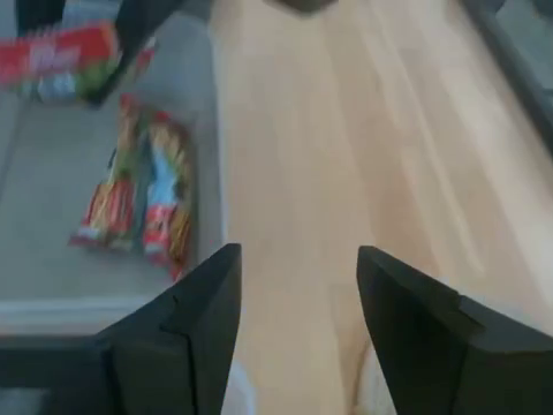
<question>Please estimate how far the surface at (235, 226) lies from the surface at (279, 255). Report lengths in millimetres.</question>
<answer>approx 37 millimetres</answer>
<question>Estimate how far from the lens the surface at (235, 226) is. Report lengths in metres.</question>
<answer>About 0.268 metres.</answer>
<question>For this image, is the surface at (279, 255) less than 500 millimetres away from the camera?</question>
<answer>Yes.</answer>
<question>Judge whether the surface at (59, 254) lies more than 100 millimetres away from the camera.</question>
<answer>Yes.</answer>
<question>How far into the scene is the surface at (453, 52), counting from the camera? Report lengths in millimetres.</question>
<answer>That's 481 millimetres.</answer>
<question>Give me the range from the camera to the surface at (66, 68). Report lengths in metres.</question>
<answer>Looks like 0.115 metres.</answer>
